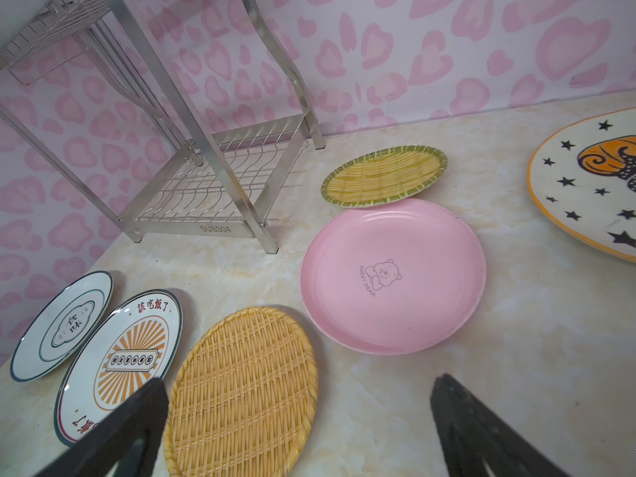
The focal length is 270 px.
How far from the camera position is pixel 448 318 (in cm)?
27.9

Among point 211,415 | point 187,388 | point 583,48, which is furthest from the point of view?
point 583,48

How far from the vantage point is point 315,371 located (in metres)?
0.263

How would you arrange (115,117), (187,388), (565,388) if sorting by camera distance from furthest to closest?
1. (115,117)
2. (187,388)
3. (565,388)

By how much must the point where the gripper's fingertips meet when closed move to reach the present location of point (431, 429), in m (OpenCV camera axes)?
(0.101, 0.097, 0.135)

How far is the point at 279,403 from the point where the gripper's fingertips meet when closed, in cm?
20.1

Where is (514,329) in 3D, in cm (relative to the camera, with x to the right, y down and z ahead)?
(17.8, 7.8, 25.8)

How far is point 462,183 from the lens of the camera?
38.7 cm

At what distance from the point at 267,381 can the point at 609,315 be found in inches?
12.32

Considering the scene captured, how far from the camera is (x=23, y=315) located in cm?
54.7

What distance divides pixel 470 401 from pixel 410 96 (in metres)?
0.544

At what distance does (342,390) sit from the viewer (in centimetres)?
26.8

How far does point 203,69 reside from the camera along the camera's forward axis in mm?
629

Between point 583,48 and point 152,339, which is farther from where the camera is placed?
point 583,48

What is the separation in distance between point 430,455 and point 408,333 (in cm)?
9.4

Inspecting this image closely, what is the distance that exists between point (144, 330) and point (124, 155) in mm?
550

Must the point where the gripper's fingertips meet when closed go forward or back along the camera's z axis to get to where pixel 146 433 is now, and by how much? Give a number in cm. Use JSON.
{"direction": "back", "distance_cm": 1.7}

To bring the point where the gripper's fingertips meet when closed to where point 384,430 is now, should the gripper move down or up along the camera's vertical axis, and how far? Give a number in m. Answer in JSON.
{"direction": "down", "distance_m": 0.106}

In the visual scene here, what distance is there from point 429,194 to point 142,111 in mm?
819

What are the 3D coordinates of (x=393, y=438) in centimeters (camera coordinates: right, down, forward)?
(6.3, 15.9, 23.3)

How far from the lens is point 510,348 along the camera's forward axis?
250 millimetres

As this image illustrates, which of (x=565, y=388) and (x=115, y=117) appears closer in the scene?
(x=565, y=388)

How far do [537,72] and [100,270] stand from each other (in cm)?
84.1

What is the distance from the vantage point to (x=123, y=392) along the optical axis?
33.7 cm

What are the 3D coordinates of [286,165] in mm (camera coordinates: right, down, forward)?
(-59, -120, 470)

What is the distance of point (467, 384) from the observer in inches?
9.55

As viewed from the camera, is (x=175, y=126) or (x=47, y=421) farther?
(x=175, y=126)
